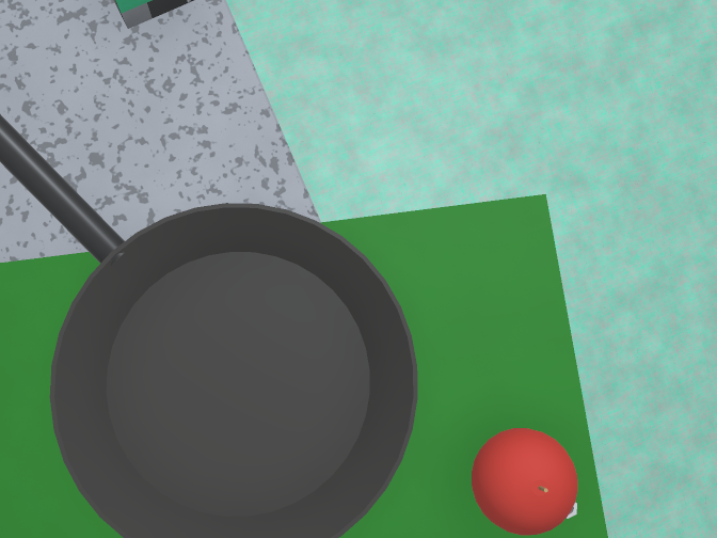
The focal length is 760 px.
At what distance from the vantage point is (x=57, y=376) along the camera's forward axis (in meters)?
0.486

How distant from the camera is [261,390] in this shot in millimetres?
539

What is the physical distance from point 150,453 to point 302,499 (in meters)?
0.110

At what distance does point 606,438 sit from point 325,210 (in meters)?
0.681

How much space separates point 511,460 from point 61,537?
0.308 metres

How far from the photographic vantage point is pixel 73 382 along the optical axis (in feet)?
1.634

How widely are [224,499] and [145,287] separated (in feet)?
0.518

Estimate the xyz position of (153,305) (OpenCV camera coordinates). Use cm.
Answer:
(-14.6, 2.6, 53.8)

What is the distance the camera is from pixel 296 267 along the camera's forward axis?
0.553 metres

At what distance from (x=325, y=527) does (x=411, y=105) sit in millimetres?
1118

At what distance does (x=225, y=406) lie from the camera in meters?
0.534

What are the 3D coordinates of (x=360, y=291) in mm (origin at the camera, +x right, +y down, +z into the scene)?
(1, 16, 536)

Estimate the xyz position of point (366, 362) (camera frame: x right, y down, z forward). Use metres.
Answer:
(0.006, 0.067, 0.550)

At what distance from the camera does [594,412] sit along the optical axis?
1.456 metres

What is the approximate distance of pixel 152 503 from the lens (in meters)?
0.509

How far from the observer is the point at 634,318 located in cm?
148.9

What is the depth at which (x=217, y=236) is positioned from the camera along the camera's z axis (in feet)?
1.748

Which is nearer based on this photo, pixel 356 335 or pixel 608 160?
pixel 356 335

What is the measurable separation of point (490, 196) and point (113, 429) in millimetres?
1085
